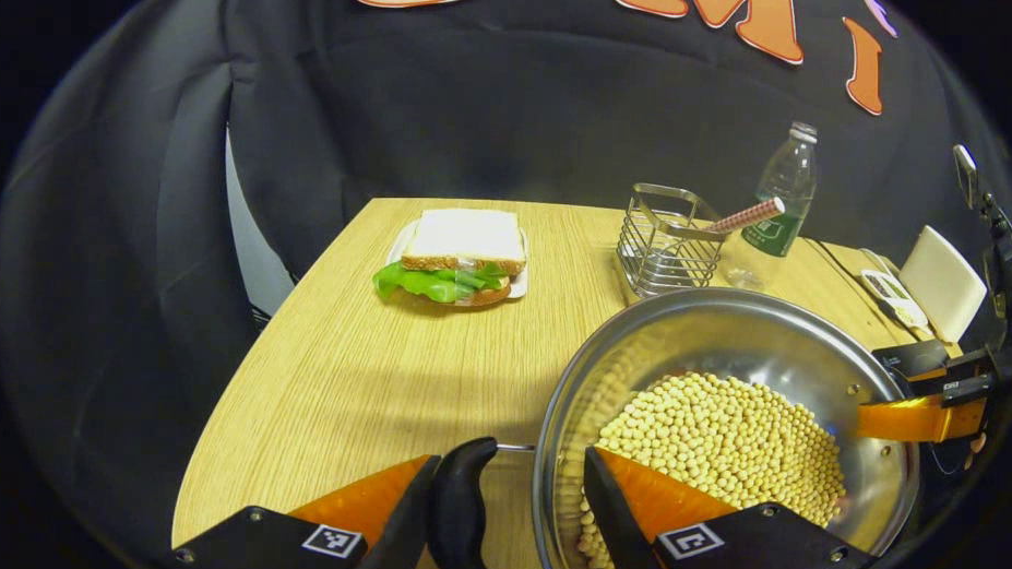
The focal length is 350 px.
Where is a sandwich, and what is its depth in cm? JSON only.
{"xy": [461, 262], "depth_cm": 27.8}
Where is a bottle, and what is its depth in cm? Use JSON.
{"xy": [762, 242], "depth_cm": 30.7}
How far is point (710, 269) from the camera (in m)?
0.286
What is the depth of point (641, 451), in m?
0.178
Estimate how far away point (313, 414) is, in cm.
19.9
